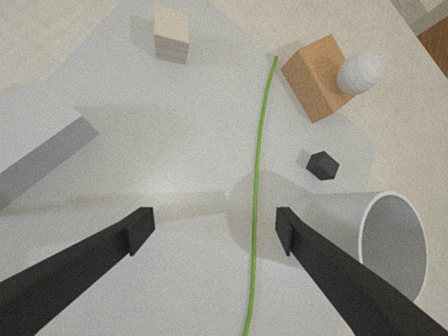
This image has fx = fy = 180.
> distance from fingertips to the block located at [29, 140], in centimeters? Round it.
12 cm.
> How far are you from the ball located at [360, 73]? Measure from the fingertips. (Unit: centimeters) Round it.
21 cm.
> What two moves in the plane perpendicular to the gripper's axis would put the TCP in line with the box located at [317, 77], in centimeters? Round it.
Right: 11 cm and up: 13 cm.
